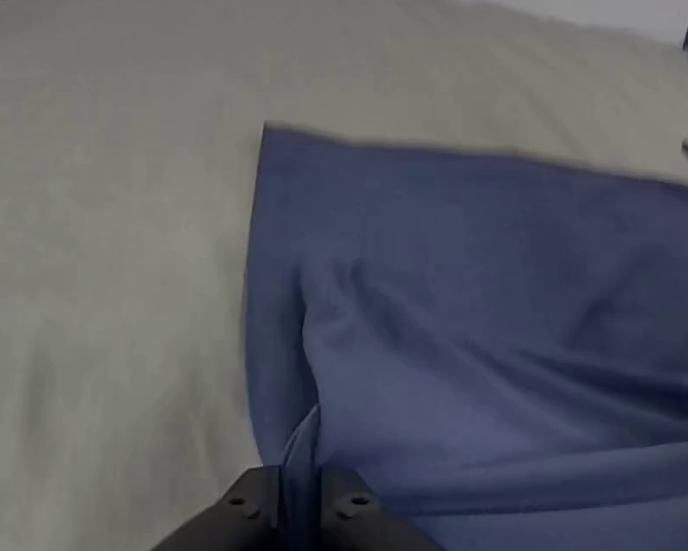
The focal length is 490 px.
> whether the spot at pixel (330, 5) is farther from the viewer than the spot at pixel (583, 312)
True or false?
True.
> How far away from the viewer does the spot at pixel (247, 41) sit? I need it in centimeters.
50.8 centimeters.
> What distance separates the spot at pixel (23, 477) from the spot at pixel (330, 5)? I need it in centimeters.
74.3 centimeters.
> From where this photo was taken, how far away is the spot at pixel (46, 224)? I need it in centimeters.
25.5 centimeters.
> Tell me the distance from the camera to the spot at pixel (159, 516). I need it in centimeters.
15.7 centimeters.
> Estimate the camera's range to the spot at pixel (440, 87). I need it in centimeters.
47.2 centimeters.
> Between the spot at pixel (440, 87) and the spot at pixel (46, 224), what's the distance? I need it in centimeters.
38.9 centimeters.
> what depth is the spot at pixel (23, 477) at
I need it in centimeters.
15.4 centimeters.
